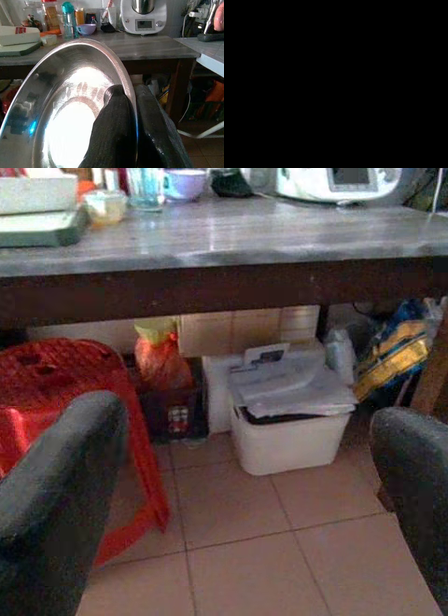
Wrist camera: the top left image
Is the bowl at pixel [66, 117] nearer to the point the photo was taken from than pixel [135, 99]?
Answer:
nope
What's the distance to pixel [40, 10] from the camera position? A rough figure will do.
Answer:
That's 38 inches.
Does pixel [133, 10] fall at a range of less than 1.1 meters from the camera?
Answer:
yep
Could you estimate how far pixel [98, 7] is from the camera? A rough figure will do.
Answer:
Estimated at 40 inches.
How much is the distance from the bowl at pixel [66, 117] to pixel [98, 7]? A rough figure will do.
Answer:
They're about 41 inches apart.
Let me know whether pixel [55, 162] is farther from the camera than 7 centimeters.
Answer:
yep
